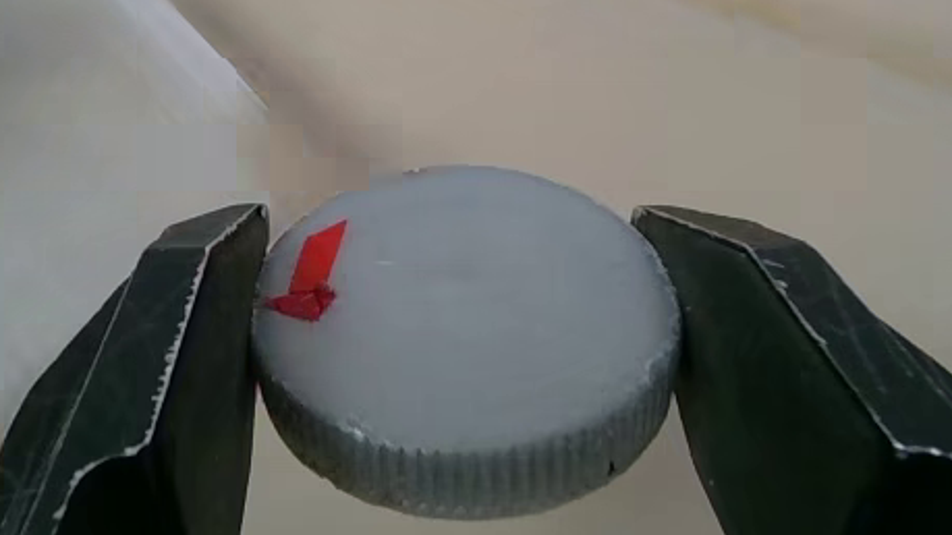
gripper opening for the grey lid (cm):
4.3
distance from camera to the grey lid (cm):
8.3
